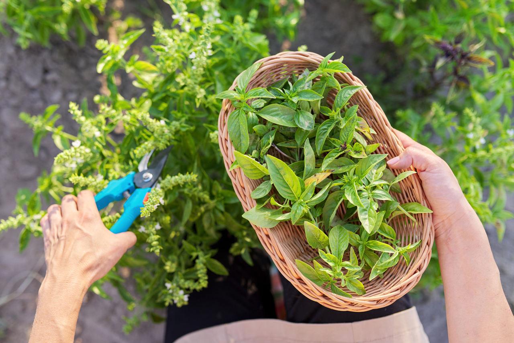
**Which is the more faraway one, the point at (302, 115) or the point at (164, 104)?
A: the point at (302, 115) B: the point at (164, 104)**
B

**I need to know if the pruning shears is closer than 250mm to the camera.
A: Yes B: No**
B

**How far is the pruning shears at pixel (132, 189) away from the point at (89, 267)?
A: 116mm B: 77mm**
B

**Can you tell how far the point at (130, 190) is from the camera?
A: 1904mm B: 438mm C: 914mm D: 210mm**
B

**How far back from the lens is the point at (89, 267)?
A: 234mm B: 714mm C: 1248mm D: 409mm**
D

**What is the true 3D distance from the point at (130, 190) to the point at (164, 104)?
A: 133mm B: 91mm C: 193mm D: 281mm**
B

